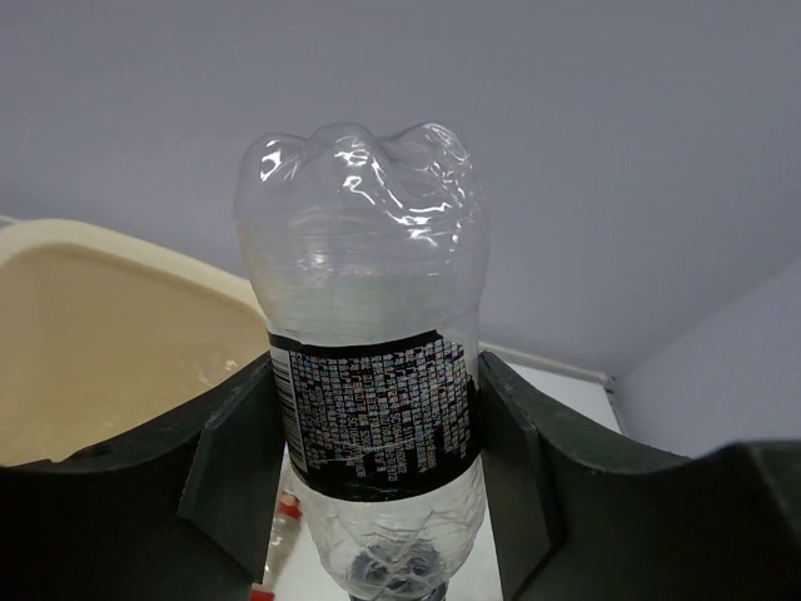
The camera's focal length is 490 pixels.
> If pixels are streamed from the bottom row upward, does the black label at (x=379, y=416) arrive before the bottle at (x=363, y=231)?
yes
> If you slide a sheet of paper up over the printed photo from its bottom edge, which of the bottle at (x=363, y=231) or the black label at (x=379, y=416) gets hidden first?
the black label
